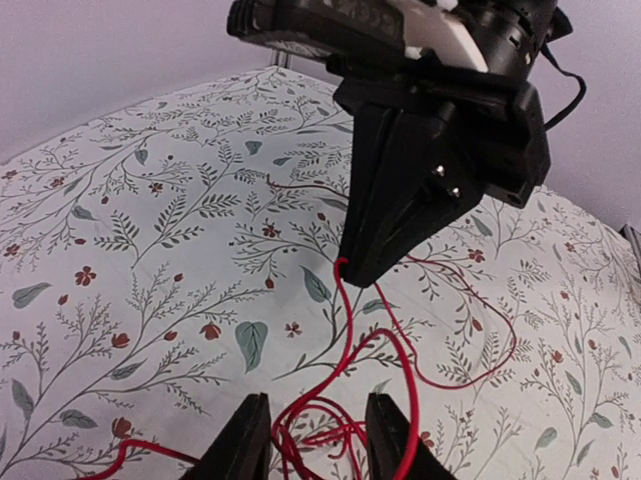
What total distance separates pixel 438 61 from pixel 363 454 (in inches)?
7.44

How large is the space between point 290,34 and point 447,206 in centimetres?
11.3

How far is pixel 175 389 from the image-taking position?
0.521 ft

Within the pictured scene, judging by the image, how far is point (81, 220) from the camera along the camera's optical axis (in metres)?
0.231

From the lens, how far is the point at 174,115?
1.246 feet

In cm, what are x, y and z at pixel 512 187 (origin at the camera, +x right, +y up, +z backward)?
(8.9, 2.2, -13.8)

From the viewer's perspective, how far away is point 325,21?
77mm

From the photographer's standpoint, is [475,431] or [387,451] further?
[475,431]

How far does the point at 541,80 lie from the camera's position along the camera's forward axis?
40.8cm

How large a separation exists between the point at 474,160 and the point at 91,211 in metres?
0.276

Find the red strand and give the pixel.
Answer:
[349, 319]

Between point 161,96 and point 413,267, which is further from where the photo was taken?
point 161,96

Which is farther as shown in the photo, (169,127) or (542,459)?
(169,127)

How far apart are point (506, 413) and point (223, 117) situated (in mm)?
412

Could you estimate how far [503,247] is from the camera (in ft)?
0.986

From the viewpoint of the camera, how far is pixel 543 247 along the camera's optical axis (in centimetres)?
31.6

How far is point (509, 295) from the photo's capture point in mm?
254

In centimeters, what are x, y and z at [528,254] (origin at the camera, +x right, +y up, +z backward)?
(21.3, -1.9, -30.0)
